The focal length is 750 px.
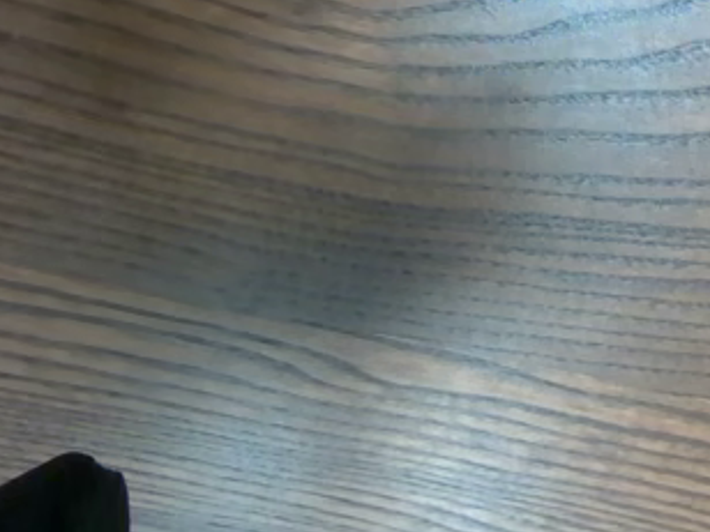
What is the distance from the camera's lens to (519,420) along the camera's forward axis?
0.739 feet

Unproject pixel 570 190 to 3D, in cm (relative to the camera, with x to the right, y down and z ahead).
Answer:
(5.9, -2.1, 19.9)

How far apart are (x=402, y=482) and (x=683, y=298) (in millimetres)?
102

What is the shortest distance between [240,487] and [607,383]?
11.6cm

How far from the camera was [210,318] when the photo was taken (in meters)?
0.219

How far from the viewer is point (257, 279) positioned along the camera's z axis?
21.4 cm

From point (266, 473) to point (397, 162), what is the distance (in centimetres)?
10.5

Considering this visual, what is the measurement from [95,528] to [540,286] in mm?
140

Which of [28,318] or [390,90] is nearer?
[390,90]

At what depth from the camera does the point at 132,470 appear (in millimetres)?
239

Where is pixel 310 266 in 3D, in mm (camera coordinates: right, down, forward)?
(-11, 0, 211)

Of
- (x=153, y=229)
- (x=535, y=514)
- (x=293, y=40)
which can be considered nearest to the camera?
(x=293, y=40)

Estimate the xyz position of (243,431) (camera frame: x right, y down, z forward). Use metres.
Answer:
(-0.032, 0.049, 0.231)

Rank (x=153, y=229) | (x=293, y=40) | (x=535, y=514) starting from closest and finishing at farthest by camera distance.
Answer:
(x=293, y=40) < (x=153, y=229) < (x=535, y=514)

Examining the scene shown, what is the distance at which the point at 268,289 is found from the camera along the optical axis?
0.705 ft

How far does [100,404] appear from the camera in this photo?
0.231 meters

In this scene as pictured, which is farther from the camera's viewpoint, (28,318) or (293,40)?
(28,318)

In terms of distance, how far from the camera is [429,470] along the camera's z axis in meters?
0.233

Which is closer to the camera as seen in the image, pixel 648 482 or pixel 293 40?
pixel 293 40

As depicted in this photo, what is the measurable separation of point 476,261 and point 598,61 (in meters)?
0.063

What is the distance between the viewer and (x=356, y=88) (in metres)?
0.193

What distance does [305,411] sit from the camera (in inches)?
8.97

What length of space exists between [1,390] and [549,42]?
0.181m
